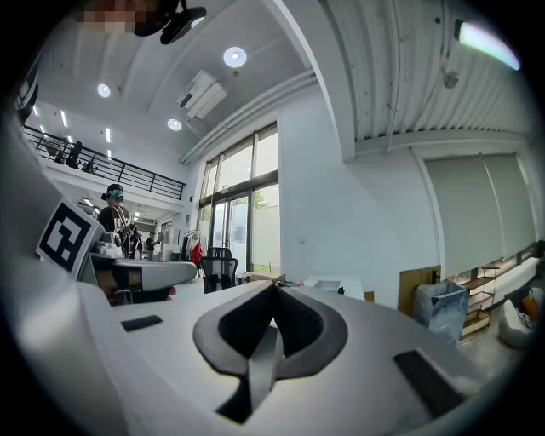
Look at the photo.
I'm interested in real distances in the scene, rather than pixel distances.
distance the point at (x=360, y=183) to the point at (x=300, y=100) = 269cm.
closer to camera (the point at (x=348, y=266) vs the point at (x=181, y=118)) = The point at (x=348, y=266).
measured distance the point at (x=181, y=118) to the point at (x=186, y=165) = 223cm.
